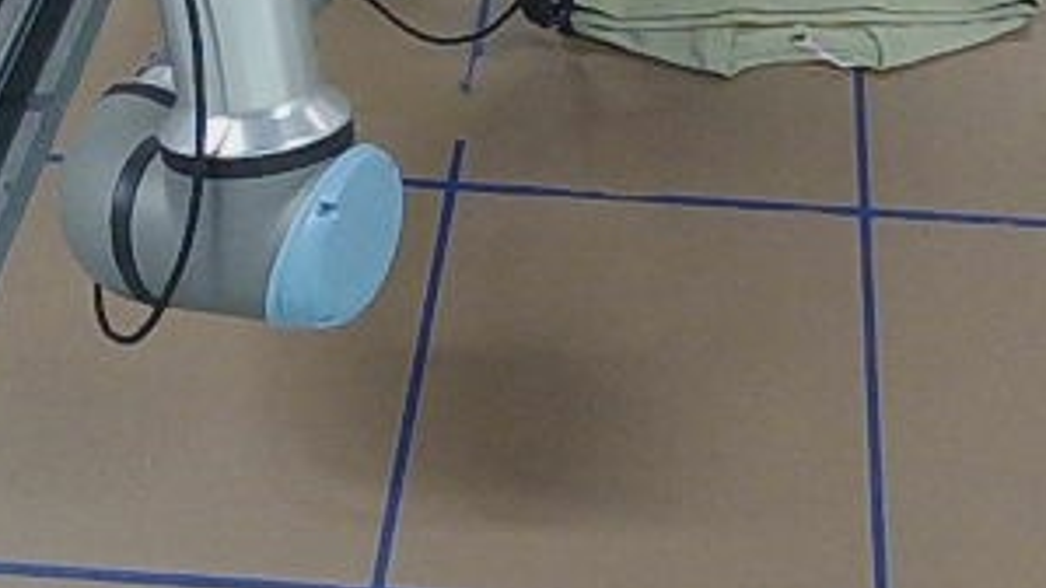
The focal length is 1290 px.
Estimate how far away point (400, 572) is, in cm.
103.0
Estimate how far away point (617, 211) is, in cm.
123.4
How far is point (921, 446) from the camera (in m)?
1.093
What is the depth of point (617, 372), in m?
1.134
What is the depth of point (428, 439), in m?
1.097
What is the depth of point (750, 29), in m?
1.360
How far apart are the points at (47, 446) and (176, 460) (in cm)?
11.1
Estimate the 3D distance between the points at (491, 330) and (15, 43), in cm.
160.9
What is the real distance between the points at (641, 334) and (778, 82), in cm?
33.2
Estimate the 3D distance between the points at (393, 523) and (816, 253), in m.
0.455
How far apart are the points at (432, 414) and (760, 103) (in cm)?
46.4
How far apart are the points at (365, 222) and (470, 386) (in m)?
0.365
